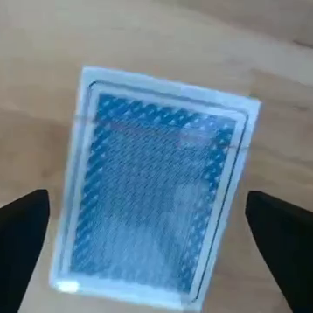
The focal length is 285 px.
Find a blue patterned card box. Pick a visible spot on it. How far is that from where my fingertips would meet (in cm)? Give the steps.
Where the fingertips would meet: at (152, 204), depth ≈ 10.9 cm
Blue patterned card box: at (156, 185), depth ≈ 12.6 cm
Forward = object depth − fingertip depth = 12.6 − 10.9 = 1.7 cm
Right of the fingertips ≈ 0.3 cm
Down from the fingertips ≈ -0.5 cm
Straight-line distance = √(forward² + right² + down²) = √(1.7² + 0.3² + (-0.5)²) = 1.8 cm
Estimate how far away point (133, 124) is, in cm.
12.0
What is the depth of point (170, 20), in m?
0.115
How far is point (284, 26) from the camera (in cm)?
11.5
